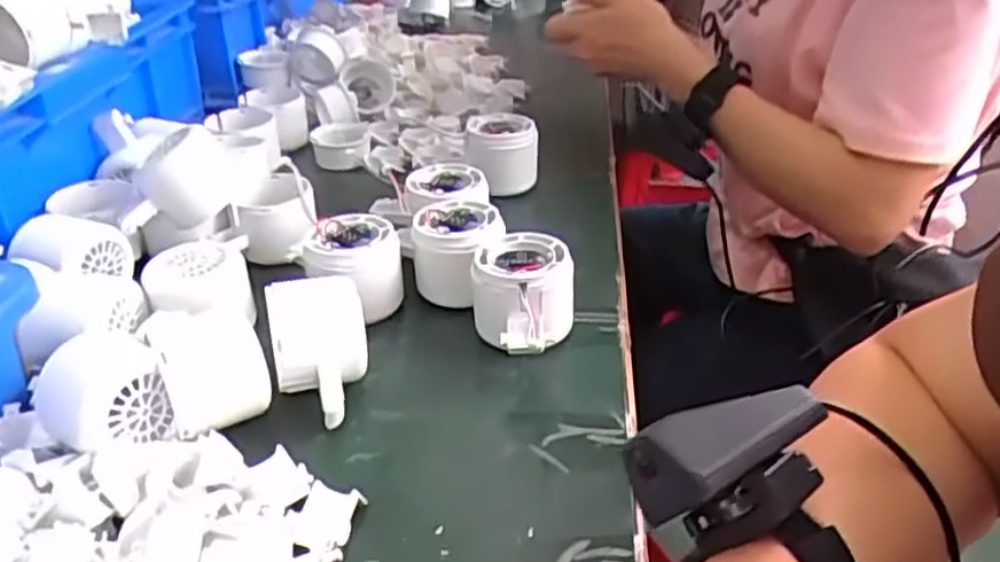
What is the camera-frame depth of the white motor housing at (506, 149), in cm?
66.2
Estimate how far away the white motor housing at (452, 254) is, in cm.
52.8
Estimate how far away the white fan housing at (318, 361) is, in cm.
43.2
